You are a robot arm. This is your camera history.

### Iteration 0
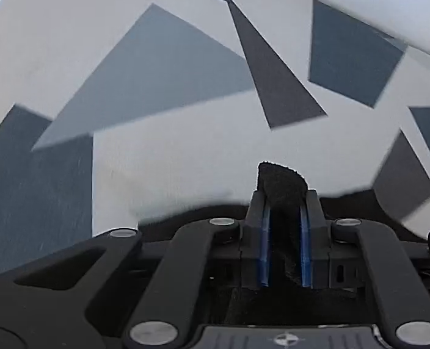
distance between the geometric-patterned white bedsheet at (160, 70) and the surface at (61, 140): 89 mm
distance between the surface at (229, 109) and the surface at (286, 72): 68 mm

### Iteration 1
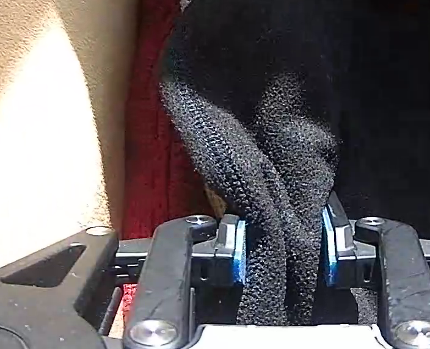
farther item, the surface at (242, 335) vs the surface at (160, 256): the surface at (160, 256)
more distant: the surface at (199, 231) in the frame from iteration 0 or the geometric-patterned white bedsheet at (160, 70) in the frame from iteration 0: the geometric-patterned white bedsheet at (160, 70) in the frame from iteration 0
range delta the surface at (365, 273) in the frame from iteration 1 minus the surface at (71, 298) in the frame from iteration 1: 25 mm
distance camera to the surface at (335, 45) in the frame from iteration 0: 386 mm
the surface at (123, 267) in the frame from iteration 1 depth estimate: 100 mm
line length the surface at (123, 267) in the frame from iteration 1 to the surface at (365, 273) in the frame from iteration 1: 54 mm
